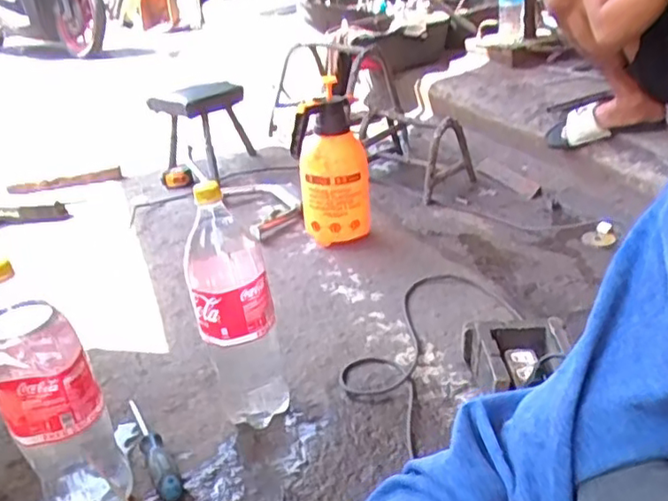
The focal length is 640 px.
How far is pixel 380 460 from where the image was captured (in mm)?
764

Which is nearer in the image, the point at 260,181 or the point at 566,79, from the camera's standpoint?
the point at 260,181

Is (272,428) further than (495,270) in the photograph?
No

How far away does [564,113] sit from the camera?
1.611 m

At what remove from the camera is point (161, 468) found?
76.3 cm

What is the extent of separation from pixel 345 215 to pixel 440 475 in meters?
0.985

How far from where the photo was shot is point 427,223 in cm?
151.0

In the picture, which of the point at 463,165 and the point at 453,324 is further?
the point at 463,165

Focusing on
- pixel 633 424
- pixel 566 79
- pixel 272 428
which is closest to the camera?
pixel 633 424

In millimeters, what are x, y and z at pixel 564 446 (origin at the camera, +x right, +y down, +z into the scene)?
(98, 84, 269)

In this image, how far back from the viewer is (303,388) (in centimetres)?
92.1

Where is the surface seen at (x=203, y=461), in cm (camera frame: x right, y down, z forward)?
(-16.7, 27.2, 81.9)

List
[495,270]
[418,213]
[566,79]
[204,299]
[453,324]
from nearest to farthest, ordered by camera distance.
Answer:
[204,299] < [453,324] < [495,270] < [418,213] < [566,79]

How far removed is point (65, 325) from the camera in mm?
651

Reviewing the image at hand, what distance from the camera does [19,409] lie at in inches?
25.58

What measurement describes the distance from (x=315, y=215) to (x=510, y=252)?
0.427m

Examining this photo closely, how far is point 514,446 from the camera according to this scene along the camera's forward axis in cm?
29.8

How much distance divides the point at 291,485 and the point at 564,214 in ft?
3.193

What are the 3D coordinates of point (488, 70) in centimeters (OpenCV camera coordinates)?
(52.3, -61.0, 214.0)

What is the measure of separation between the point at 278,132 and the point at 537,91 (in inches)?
34.10

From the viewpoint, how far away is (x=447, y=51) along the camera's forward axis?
2326mm

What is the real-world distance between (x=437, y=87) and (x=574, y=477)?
1989 mm

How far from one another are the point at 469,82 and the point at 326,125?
995mm
